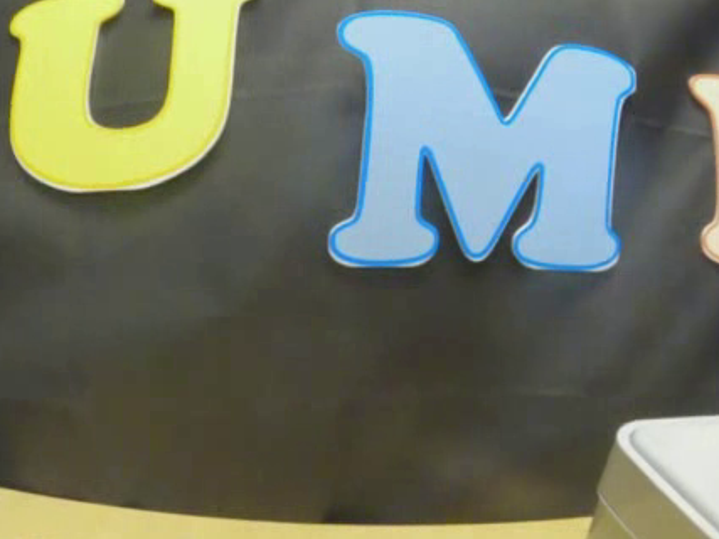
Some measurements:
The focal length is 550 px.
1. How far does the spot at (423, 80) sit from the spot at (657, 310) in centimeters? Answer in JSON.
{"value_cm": 44.9}
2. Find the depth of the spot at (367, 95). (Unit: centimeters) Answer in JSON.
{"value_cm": 58.7}
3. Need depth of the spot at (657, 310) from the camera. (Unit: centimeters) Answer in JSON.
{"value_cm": 65.2}
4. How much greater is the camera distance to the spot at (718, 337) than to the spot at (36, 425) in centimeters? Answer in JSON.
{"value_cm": 8.8}
